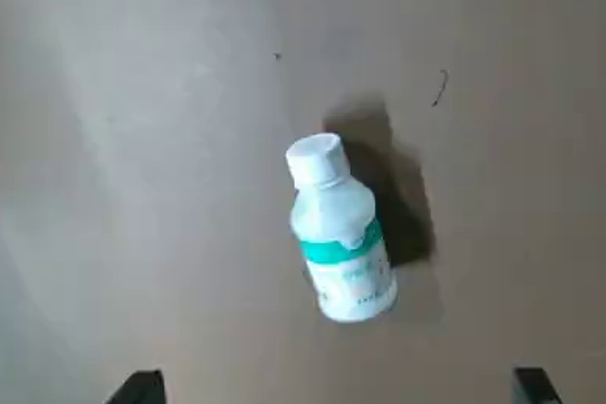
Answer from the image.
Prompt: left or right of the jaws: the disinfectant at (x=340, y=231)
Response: To bring the tool in line with the disinfectant at (x=340, y=231), nudge it left.

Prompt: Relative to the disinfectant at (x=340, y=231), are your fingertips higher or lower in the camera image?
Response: In the camera image, the fingertips appear lower than the disinfectant at (x=340, y=231).

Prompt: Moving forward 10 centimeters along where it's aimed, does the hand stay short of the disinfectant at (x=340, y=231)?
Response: yes

